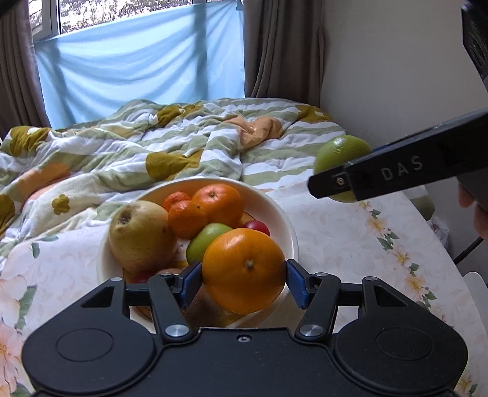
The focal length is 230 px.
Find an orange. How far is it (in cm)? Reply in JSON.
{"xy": [243, 265], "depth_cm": 12.6}
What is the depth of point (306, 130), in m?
0.828
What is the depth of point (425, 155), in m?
0.073
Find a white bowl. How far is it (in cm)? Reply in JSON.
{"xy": [261, 207], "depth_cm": 25.3}
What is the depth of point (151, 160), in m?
0.604
